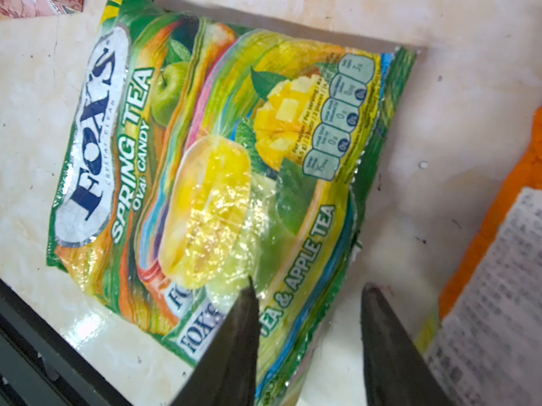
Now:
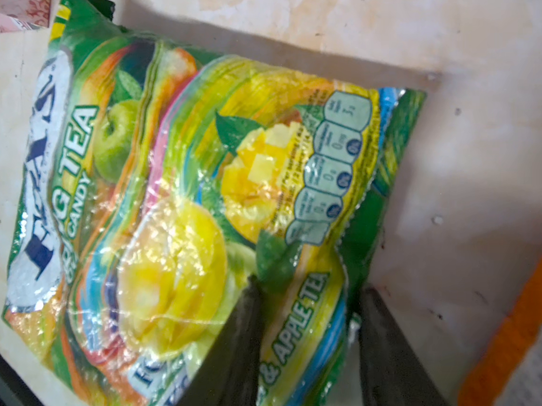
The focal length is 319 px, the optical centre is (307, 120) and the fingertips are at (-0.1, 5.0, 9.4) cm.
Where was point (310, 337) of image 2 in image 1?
[317, 266]
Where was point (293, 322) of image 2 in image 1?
[304, 257]
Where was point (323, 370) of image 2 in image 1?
[327, 285]
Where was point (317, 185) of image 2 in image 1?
[331, 122]
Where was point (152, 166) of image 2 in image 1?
[195, 112]
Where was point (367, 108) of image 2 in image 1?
[371, 66]
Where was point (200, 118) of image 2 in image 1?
[239, 73]
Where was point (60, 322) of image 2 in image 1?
[123, 242]
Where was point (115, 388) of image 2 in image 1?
[156, 302]
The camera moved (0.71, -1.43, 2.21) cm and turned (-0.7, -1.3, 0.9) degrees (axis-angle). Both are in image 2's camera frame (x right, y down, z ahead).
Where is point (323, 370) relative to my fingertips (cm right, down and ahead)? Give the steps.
Same point in image 1: (327, 285)
Lens distortion: small
With the camera's turn undone = (327, 285) rotated by (0.7, 1.3, -0.9) degrees = (337, 280)
Parallax in y = 280 − 370 = -90 px
Pixels from centre = 280 − 120 = 160 px
Depth = (focal length × move down − pixels from centre × move ahead) / parallax = (319 × (-1.43) − 160 × 2.21) / (-90) = (-456.17 − 353.6) / (-90) = -809.77 / (-90) = 9.0 cm
Right of the camera ≈ 0.5 cm
Down from the camera ≈ 6.6 cm
Offset = (right, down, depth) − fingertips = (0.5, 6.6, 9.0) − (-0.1, 5.0, 9.4) = (0.6, 1.6, -0.4) cm
Between the fingers? maybe
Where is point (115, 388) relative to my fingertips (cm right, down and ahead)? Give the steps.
Same point in image 1: (156, 302)
Lens distortion: small
With the camera's turn undone = (156, 302) rotated by (0.7, 1.3, -0.9) degrees = (169, 297)
Parallax in y = 297 − 388 = -91 px
Pixels from centre = 297 − 120 = 177 px
Depth = (focal length × move down − pixels from centre × move ahead) / parallax = (319 × (-1.43) − 177 × 2.21) / (-91) = (-456.17 − 391.17) / (-91) = -847.34 / (-91) = 9.3 cm
Right of the camera ≈ -5.6 cm
Down from the camera ≈ 7.3 cm
Offset = (right, down, depth) − fingertips = (-5.6, 7.3, 9.3) − (-0.1, 5.0, 9.4) = (-5.5, 2.3, -0.1) cm
Between the fingers? no
